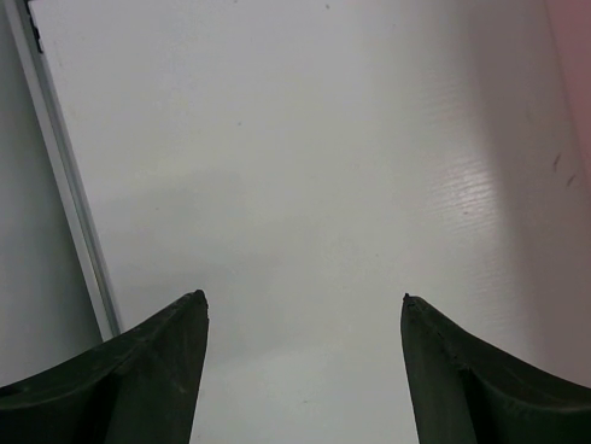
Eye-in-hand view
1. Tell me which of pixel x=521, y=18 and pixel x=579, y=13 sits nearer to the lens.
Closer: pixel x=579, y=13
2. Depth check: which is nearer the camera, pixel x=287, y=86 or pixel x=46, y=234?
Pretty sure it's pixel x=287, y=86.
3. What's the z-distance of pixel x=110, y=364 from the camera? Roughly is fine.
Close to 9 centimeters.
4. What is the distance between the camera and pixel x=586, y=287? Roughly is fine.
Around 33 centimeters.
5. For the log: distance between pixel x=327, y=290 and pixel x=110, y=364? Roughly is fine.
My estimate is 27 centimeters.
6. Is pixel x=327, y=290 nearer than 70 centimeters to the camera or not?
yes
